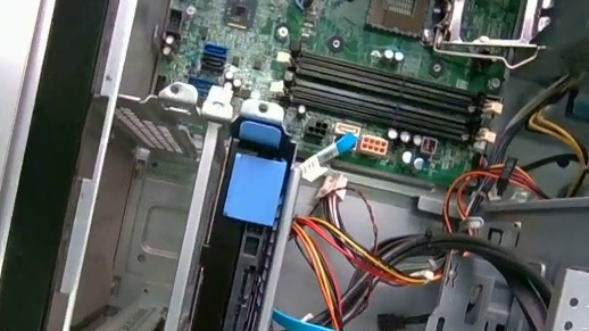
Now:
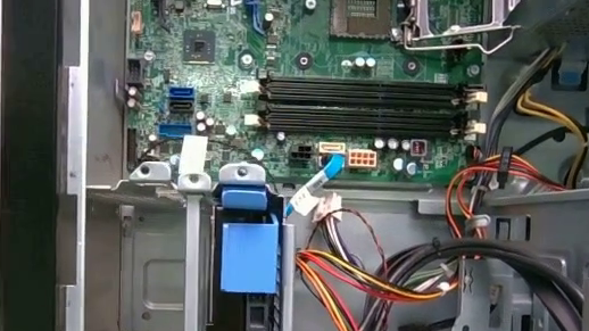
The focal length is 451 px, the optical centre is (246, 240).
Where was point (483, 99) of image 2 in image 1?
[498, 110]
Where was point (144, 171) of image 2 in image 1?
[174, 90]
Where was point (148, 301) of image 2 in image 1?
[145, 245]
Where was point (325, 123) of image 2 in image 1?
[345, 105]
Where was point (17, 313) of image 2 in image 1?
[34, 193]
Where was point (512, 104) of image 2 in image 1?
[524, 120]
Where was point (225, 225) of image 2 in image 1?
[238, 155]
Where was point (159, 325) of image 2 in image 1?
[151, 270]
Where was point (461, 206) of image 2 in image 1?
[458, 208]
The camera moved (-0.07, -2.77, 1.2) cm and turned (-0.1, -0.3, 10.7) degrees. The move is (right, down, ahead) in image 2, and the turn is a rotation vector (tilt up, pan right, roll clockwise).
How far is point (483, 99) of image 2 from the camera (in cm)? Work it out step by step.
Same point in image 1: (498, 110)
Lens distortion: small
Corrected for the turn = (498, 110) rotated by (0.1, 0.3, -10.7) degrees = (473, 64)
Parallax in y = 64 − 99 = -35 px
Pixels from centre = 64 − 240 = -176 px
Depth = (focal length × move down − pixels from centre × move ahead) ÷ parallax = (451 × (-2.77) − (-176) × 1.2) ÷ (-35) = (-1249.27 − (-211.2)) ÷ (-35) = -1038.07 ÷ (-35) = 29.7 cm
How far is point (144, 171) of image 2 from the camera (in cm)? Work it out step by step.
Same point in image 1: (174, 90)
Lens distortion: small
Corrected for the turn = (174, 90) rotated by (0.1, 0.3, -10.7) degrees = (150, 105)
Parallax in y = 105 − 171 = -66 px
Pixels from centre = 105 − 240 = -135 px
Depth = (focal length × move down − pixels from centre × move ahead) ÷ parallax = (451 × (-2.77) − (-135) × 1.2) ÷ (-66) = (-1249.27 − (-162)) ÷ (-66) = -1087.27 ÷ (-66) = 16.5 cm
